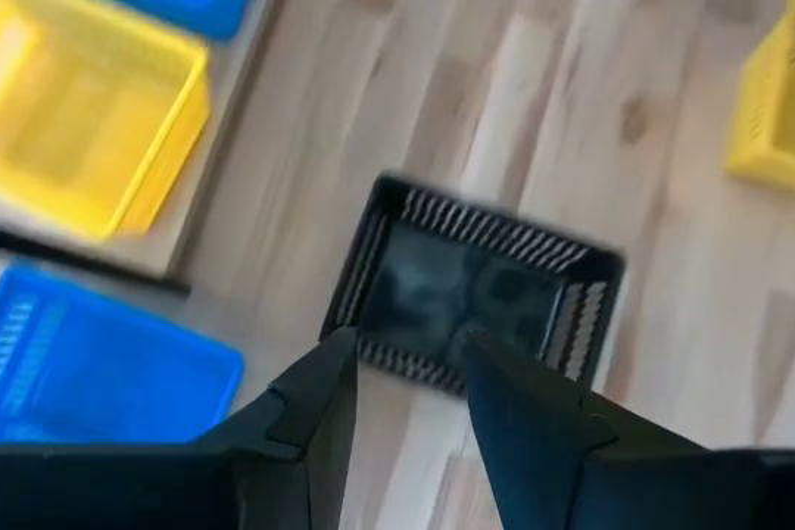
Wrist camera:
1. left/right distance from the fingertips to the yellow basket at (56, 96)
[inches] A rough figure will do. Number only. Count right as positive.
-9
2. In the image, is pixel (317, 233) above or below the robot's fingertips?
above
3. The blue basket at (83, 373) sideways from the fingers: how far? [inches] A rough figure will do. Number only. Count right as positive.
-8
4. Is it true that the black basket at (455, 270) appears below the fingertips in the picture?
no
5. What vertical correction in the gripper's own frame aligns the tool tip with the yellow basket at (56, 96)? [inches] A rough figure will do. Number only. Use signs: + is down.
-2
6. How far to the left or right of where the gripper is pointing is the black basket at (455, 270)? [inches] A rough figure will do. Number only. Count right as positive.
2
